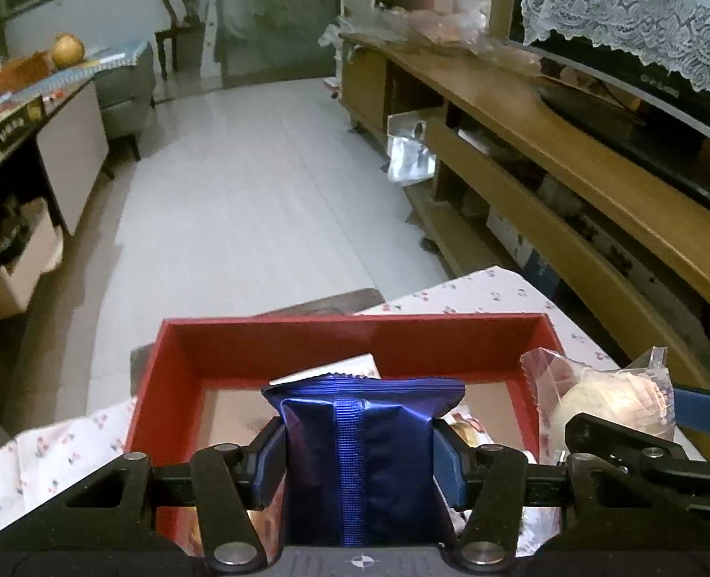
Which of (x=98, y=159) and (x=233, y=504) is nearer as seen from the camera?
(x=233, y=504)

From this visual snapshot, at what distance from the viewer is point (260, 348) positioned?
29.6 cm

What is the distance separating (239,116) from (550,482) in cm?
193.0

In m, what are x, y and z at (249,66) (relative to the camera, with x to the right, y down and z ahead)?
(-0.638, -1.364, 2.244)

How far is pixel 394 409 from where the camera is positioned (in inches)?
5.41

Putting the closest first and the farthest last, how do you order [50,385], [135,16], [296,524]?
[296,524], [50,385], [135,16]

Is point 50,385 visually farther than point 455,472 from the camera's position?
Yes

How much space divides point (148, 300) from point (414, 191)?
0.618 meters

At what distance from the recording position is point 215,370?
1.018ft

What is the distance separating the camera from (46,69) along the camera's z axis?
3.666 feet

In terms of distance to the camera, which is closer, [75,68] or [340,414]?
[340,414]

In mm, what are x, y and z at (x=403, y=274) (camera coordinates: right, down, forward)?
(102, -30, 884)

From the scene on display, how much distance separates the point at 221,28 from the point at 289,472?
264.0 centimetres

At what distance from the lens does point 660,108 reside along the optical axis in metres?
0.457

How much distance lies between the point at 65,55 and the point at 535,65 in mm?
1613

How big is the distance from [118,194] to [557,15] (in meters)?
1.295

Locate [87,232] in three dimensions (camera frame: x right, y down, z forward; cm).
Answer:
(-76.6, -18.1, 102.3)

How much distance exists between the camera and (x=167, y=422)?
254 millimetres

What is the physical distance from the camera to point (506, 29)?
71.9cm

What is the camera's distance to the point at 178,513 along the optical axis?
235 mm

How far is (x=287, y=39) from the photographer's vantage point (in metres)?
2.188

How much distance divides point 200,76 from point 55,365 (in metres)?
2.450

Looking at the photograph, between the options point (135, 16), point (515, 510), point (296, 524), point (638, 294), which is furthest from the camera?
point (135, 16)
